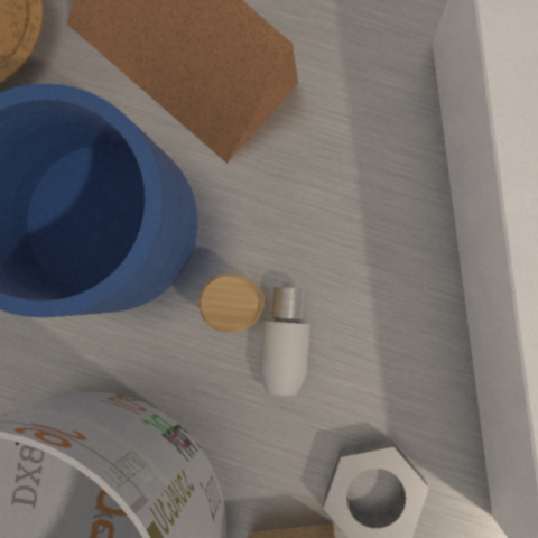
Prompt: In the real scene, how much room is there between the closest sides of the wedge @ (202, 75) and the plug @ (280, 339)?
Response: Around 0.050 m

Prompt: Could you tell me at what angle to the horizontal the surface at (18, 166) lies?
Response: Around 89 degrees

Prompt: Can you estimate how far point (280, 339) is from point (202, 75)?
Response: Around 0.096 m

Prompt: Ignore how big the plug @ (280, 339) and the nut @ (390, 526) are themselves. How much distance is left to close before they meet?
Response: Around 0.026 m

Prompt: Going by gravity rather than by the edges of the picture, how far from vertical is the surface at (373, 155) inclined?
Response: Around 90 degrees

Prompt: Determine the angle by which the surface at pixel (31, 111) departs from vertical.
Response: Around 0 degrees

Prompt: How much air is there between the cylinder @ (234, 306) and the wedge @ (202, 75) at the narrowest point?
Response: Around 0.042 m

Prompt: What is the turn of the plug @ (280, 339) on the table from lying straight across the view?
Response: Around 86 degrees

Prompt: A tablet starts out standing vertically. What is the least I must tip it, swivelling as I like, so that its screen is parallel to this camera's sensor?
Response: Around 85 degrees

